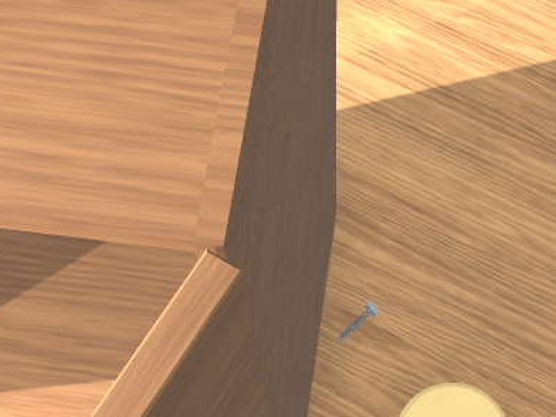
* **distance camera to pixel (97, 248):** 76.5 centimeters
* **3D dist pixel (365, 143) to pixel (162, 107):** 67.8 centimeters
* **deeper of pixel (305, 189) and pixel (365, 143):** pixel (365, 143)
